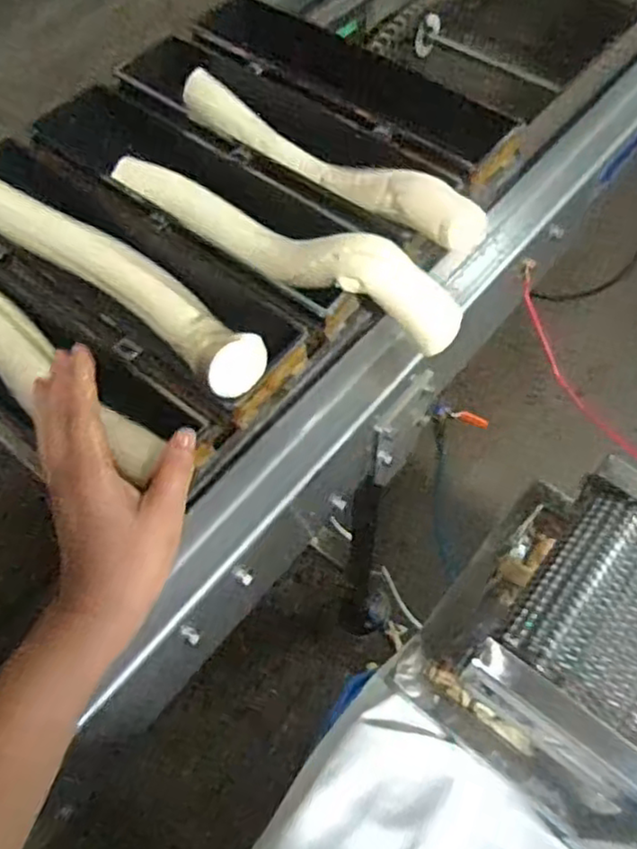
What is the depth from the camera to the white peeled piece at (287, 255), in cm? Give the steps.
Opposite edges: (117, 161), (461, 326)
Actual span across the line of sight: about 33.8 cm
Span in the image = sqrt((461 - 117)^2 + (326 - 161)^2) = 382 px
Focal length: about 670 px
Depth = focal length * actual span / span in the image = 670 * 33.8 / 382 = 59.3 cm
